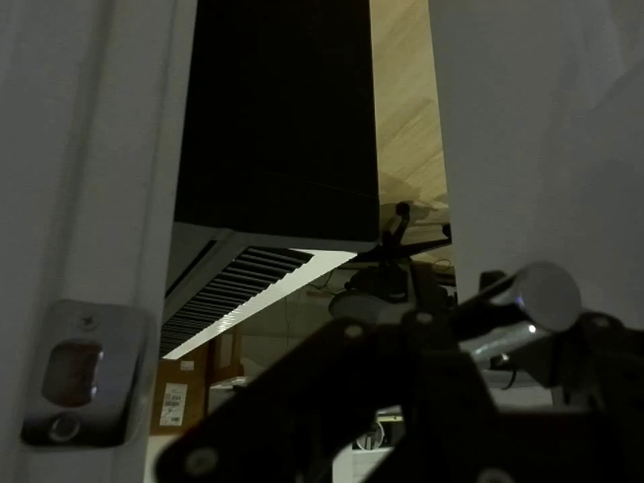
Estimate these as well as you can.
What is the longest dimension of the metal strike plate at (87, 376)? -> roughly 56 millimeters
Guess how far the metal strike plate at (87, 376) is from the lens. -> roughly 199 millimeters
